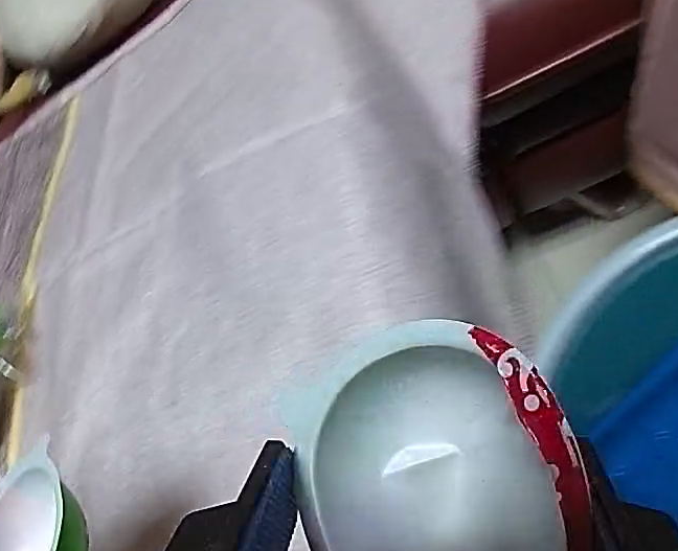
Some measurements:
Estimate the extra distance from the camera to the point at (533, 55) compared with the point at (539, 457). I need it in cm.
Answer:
~39.9cm.
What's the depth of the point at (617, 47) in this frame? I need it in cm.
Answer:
~49.5cm.
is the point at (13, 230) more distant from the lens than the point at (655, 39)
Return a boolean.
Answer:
True
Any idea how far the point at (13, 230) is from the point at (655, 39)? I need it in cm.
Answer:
~50.4cm.
